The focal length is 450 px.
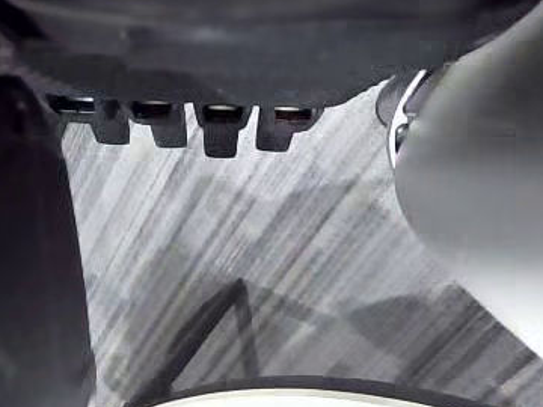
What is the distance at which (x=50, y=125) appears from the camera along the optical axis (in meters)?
0.065

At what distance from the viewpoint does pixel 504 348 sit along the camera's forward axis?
70.7 centimetres

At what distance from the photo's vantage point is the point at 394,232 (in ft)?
2.321

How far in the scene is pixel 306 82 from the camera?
0.076 meters

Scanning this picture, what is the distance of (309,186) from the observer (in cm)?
71.7

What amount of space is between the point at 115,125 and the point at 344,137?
0.594 m

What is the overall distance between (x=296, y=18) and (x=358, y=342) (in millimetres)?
764

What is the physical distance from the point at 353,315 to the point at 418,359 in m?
0.114

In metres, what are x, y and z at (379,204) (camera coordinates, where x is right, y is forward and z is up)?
(0.160, 0.699, 0.000)

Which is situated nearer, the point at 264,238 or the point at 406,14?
the point at 406,14

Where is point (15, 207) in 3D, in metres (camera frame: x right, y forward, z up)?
(-0.034, 0.059, -0.001)

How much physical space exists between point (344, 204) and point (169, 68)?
2.153 feet

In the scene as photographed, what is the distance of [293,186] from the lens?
725 millimetres

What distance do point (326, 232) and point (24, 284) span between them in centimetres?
67.9

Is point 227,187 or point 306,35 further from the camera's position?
point 227,187

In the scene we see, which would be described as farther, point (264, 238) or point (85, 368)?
point (264, 238)

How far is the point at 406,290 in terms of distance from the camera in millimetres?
724

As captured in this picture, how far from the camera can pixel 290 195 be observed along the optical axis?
72.9cm

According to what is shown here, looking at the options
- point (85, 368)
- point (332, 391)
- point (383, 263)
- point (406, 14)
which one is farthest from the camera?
point (383, 263)

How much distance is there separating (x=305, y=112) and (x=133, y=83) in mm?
46

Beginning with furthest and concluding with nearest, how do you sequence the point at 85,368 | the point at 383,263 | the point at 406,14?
the point at 383,263 → the point at 85,368 → the point at 406,14

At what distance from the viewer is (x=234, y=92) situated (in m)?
0.081

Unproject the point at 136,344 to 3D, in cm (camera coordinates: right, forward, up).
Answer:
(-26.0, 87.6, -26.9)
